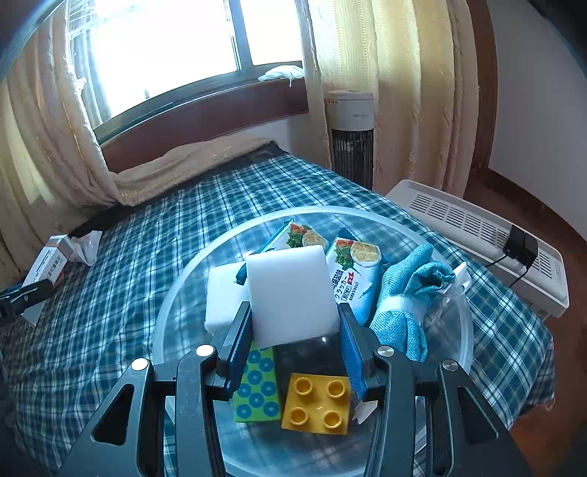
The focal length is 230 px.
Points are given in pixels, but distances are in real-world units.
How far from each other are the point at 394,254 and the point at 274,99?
1.732ft

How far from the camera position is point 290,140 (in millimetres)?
605

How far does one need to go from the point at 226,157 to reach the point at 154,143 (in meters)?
0.188

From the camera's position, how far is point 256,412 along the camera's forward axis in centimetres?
10.8

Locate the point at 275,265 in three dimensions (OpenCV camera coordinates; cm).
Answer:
(-1.0, 0.9, 11.9)

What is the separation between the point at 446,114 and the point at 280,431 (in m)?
1.048

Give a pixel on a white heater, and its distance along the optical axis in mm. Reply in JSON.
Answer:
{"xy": [477, 239], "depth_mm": 362}

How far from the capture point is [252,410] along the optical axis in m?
0.109

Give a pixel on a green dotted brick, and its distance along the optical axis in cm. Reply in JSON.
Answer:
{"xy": [257, 389], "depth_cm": 11.9}

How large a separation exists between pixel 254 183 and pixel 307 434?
350 mm

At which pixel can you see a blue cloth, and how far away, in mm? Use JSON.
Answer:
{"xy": [407, 305], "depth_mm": 120}

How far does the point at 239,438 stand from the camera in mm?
105

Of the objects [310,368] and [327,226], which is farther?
[327,226]

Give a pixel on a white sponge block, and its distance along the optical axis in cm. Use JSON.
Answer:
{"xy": [290, 294], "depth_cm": 11.3}

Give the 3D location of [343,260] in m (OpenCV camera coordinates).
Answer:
(0.038, 0.009, 0.171)

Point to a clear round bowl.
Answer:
(462, 330)

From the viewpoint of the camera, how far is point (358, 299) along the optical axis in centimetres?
14.6

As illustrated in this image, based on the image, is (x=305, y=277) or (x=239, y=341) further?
(x=305, y=277)

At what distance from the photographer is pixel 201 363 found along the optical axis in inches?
2.63

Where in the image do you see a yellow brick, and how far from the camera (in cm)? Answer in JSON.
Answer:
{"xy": [317, 404], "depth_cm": 8.9}

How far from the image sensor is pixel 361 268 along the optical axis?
0.166 m

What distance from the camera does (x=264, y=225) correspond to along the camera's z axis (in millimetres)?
222

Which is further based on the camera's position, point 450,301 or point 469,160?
point 469,160
